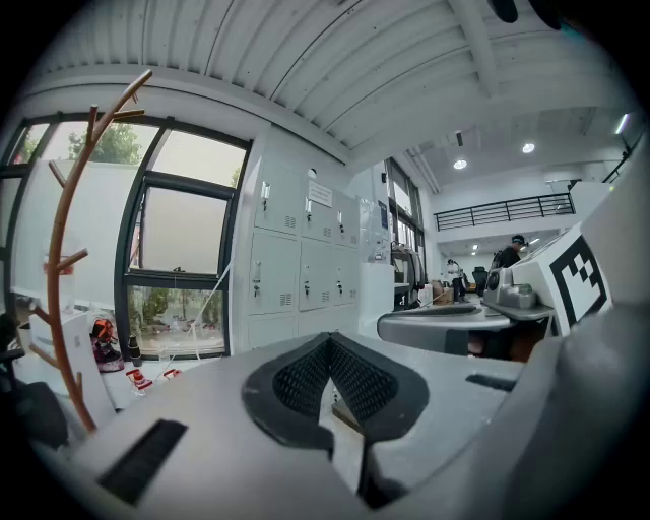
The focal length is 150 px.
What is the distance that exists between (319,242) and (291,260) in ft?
0.794

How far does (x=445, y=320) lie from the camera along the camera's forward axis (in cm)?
9.1

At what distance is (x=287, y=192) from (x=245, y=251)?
442mm

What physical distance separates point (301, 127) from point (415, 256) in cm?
284.9

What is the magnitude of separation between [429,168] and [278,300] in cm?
641.5

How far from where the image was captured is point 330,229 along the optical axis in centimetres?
109.5

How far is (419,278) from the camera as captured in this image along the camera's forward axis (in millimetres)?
2738

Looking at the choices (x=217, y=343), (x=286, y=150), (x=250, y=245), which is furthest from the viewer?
(x=286, y=150)

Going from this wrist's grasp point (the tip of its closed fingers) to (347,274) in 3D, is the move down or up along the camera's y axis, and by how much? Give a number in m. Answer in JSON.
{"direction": "down", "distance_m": 0.075}

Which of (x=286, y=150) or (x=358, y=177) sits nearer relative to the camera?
(x=286, y=150)

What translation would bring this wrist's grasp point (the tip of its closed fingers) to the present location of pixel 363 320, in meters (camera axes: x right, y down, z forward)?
(0.310, 0.484, 1.142)

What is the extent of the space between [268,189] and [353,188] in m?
1.609

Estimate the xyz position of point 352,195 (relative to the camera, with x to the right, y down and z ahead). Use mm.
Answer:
(379, -891, 2066)

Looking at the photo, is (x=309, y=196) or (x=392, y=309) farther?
(x=392, y=309)

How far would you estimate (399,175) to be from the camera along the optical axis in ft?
14.015

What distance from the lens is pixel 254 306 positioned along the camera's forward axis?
717 mm

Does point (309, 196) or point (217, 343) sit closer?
point (309, 196)

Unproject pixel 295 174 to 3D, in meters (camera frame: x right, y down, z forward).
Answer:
(-0.204, -0.553, 0.924)

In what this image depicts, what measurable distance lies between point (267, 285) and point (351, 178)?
6.502ft

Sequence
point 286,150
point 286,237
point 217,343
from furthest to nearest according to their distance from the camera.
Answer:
point 286,150, point 217,343, point 286,237

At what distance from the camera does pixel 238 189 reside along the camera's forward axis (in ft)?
4.259

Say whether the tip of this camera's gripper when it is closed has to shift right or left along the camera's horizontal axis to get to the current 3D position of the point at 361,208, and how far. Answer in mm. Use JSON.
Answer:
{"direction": "right", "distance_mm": 320}

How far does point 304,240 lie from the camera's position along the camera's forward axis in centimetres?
94.4

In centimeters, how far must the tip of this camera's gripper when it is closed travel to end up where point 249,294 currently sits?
72.3

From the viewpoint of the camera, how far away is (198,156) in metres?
1.088

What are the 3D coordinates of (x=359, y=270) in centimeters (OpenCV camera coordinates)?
(28.0, 10.5, 128.7)

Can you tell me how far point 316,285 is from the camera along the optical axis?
97.7 centimetres
